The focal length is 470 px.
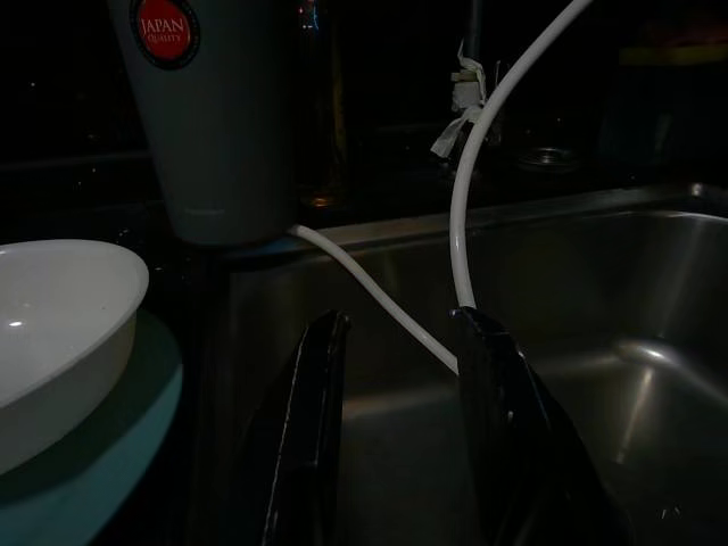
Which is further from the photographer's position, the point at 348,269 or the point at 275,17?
the point at 348,269

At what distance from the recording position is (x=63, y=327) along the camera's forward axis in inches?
9.84

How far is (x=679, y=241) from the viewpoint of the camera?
46.7 centimetres

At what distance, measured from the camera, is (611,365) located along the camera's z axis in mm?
502

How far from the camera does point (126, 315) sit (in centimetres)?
19.3

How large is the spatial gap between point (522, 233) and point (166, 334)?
323mm

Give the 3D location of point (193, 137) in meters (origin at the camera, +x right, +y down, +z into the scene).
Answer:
(-0.118, -0.092, 0.310)

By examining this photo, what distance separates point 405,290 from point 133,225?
0.811ft

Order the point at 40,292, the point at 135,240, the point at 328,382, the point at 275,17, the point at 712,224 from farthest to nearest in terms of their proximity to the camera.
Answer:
the point at 712,224 > the point at 135,240 > the point at 275,17 > the point at 40,292 > the point at 328,382

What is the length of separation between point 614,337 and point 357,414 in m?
0.29

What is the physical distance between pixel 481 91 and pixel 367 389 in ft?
0.99

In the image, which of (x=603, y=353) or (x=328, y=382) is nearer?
(x=328, y=382)

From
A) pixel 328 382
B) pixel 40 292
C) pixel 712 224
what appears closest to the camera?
pixel 328 382

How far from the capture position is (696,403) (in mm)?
459

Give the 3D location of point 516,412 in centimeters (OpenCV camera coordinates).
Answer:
(2.3, 2.1, 7.2)

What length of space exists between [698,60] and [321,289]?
42.5 cm

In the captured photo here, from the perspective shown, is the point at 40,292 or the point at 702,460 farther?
the point at 702,460

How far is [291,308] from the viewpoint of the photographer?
387 mm

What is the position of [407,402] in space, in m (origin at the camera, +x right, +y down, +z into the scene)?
(0.038, 0.128, 0.465)

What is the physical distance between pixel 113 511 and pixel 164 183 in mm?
241

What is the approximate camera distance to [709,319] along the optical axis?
464mm

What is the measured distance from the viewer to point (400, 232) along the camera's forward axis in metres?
0.41

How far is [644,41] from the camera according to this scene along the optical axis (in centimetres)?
46.9
